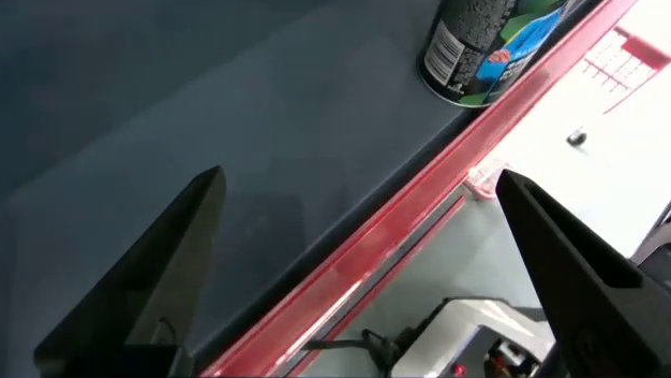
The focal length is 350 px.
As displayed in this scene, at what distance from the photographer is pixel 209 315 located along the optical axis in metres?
0.168

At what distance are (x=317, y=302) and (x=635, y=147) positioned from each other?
5.769 feet

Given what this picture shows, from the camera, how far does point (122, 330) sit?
6.6 cm

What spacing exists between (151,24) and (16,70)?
8.3 cm

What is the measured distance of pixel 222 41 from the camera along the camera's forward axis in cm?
23.5

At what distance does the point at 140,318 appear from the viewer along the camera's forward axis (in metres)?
0.069

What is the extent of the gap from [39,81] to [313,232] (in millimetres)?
189

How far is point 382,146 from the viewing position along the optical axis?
0.704 feet

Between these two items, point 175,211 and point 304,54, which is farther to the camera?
point 304,54

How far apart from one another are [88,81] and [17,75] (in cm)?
4.0

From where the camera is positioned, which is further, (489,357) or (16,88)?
(489,357)

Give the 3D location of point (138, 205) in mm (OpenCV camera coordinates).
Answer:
(-102, 9, 183)

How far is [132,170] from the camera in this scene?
0.191 m

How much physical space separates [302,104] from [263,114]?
0.025 metres

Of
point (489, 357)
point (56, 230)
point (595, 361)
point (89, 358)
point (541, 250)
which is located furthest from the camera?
point (489, 357)

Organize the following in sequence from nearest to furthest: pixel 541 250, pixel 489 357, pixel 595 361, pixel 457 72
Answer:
pixel 595 361 → pixel 541 250 → pixel 457 72 → pixel 489 357

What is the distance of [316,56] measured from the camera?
23.3cm

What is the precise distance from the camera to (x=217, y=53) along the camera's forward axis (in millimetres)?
230

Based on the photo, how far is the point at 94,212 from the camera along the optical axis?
18.0 cm

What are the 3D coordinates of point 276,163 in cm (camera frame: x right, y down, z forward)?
(-3.3, -1.4, 19.9)

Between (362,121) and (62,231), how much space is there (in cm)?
17.0

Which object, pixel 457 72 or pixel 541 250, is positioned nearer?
pixel 541 250

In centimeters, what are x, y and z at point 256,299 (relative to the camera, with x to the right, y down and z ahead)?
(-3.9, 5.4, 17.3)
